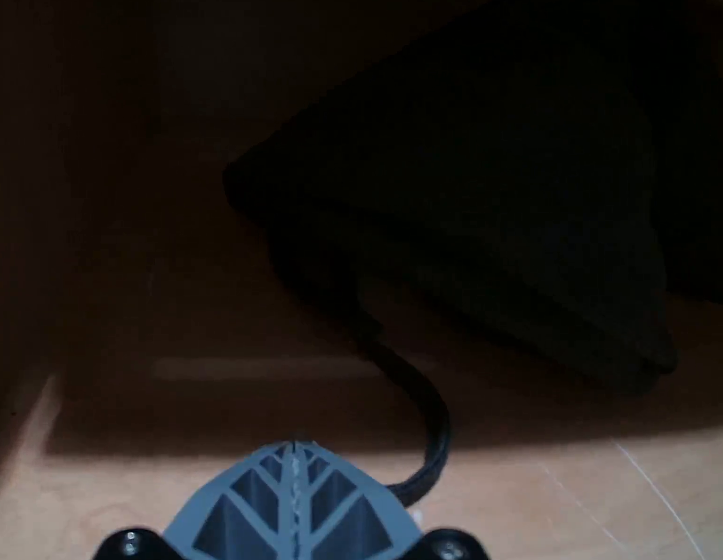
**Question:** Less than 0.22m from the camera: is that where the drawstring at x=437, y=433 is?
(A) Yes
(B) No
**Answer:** (A)

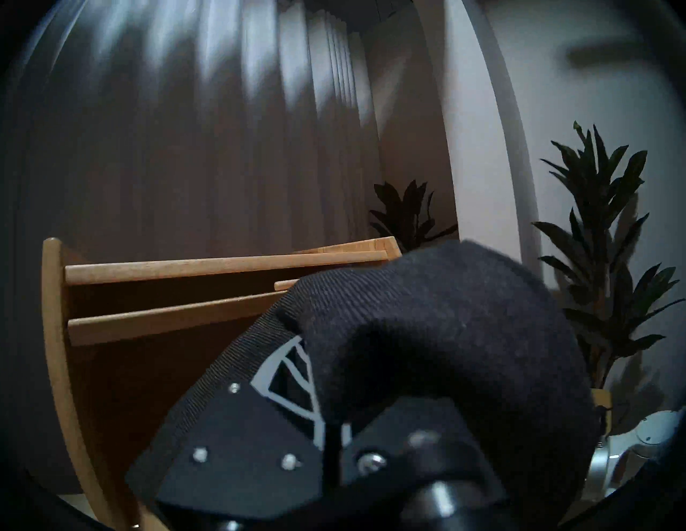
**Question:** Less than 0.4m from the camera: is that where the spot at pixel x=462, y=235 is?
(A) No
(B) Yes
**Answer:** (A)

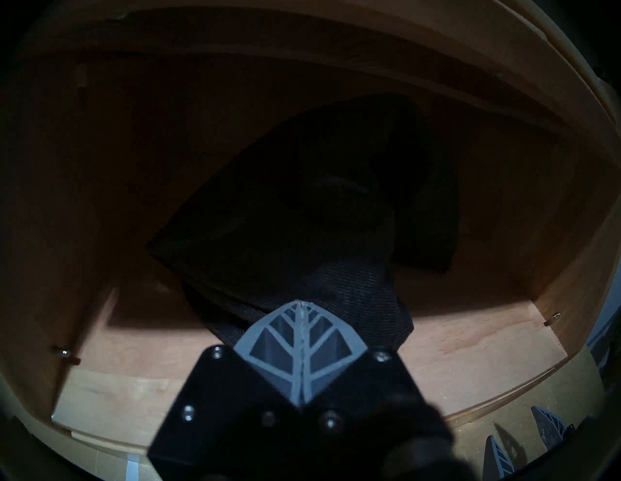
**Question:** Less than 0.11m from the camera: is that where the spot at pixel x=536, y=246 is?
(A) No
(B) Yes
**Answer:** (A)

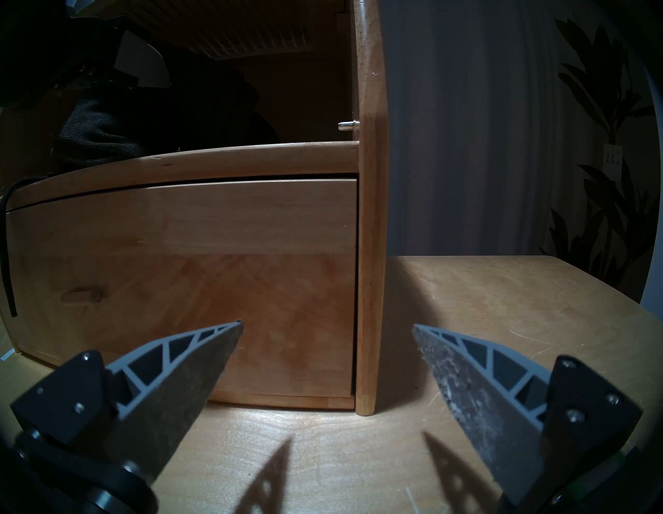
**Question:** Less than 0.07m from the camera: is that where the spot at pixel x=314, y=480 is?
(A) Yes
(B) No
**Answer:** (B)

